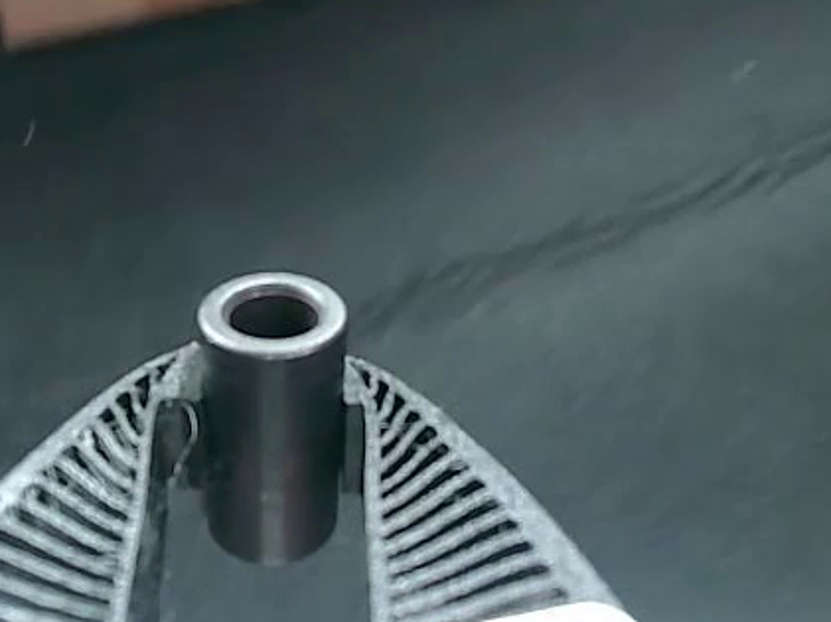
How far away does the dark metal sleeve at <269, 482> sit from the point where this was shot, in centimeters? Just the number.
12.6
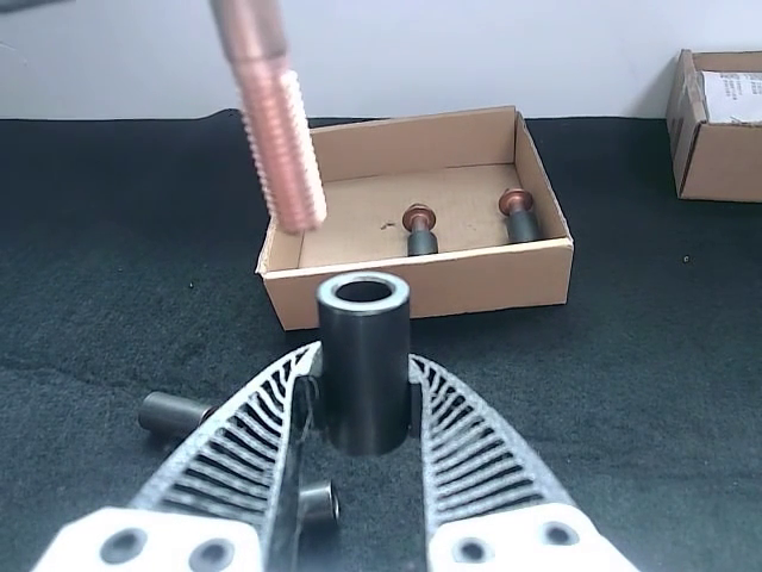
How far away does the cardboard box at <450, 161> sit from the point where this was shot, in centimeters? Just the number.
40.0
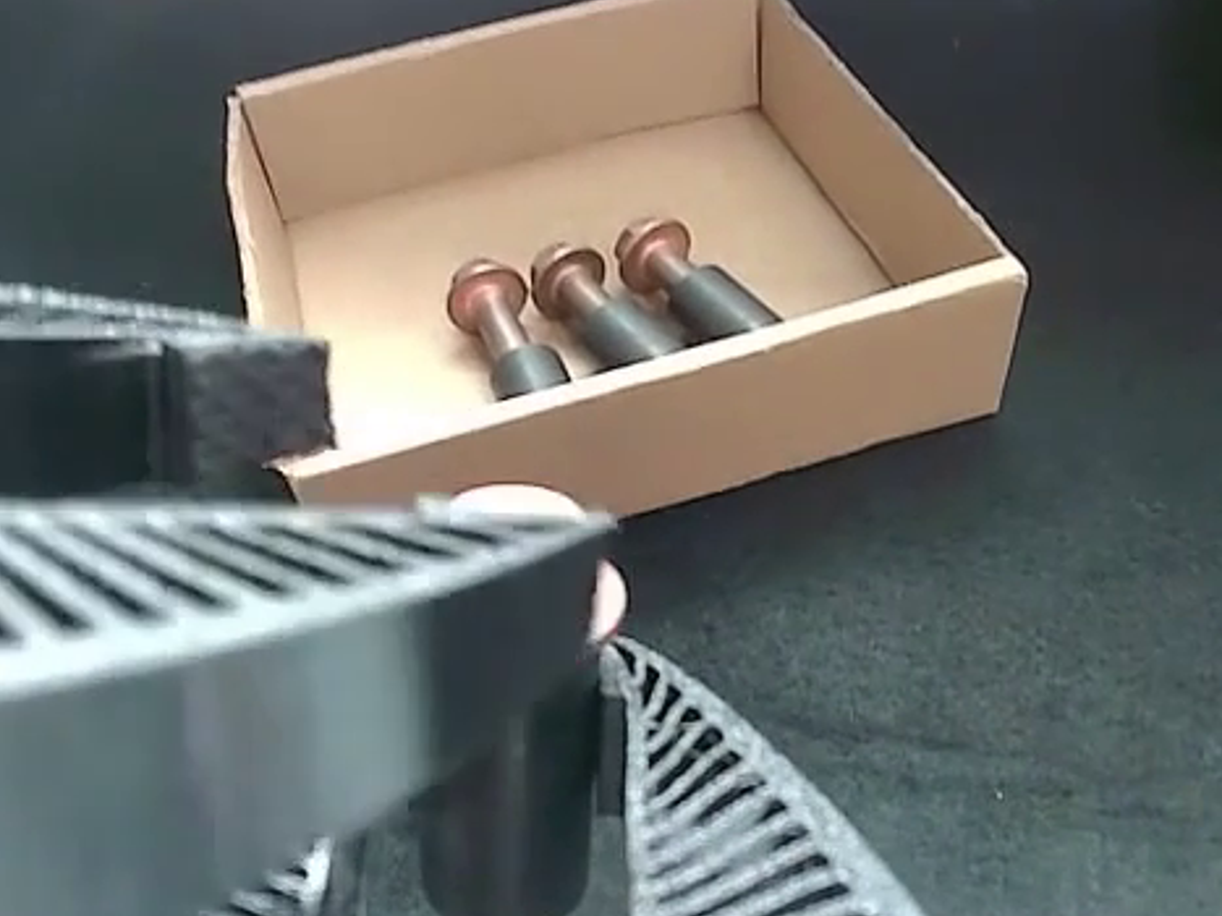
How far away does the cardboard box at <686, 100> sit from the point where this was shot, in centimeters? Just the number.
36.9
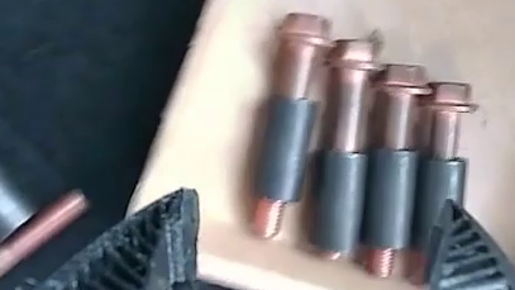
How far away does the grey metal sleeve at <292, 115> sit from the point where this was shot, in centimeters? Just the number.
20.2
